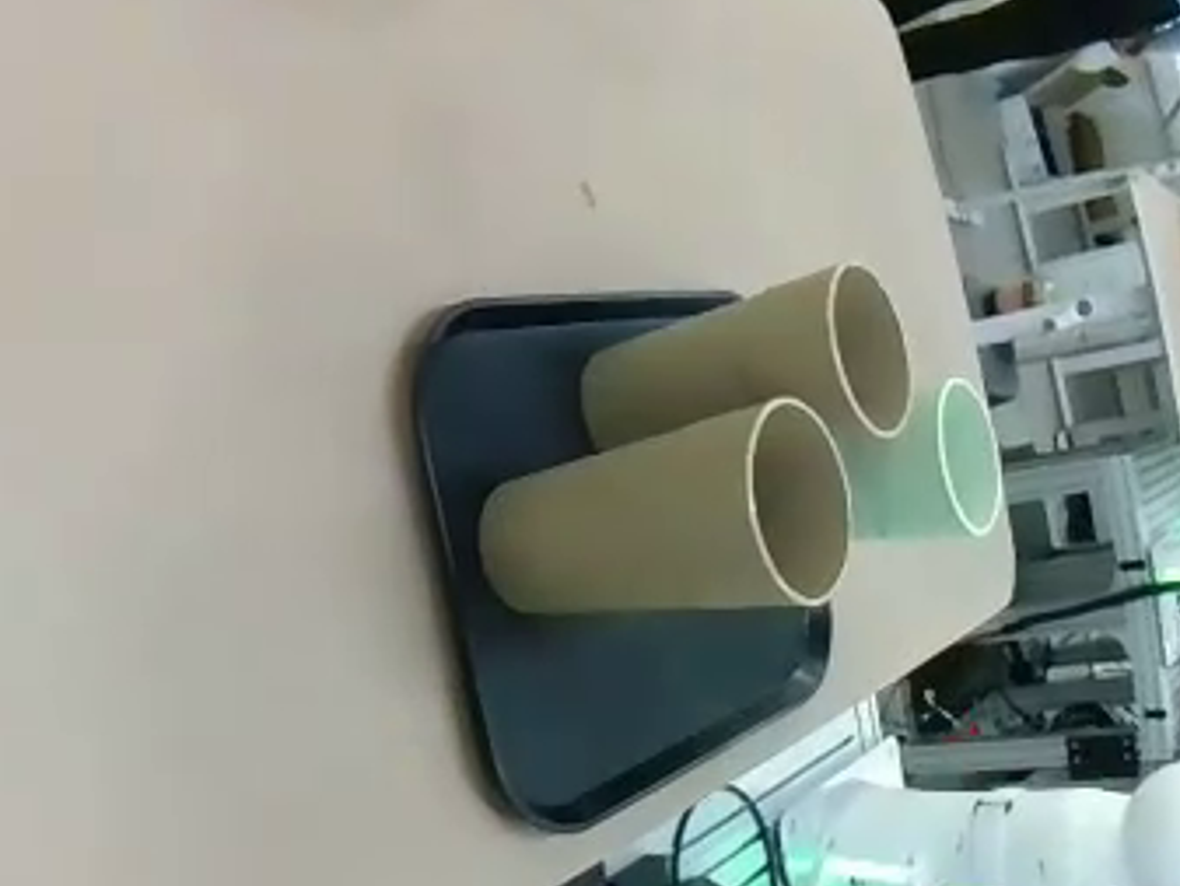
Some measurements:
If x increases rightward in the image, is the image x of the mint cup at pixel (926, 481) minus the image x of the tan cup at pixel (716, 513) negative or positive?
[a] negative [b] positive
b
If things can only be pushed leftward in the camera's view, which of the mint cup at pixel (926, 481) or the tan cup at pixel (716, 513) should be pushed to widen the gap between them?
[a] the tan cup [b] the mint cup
a
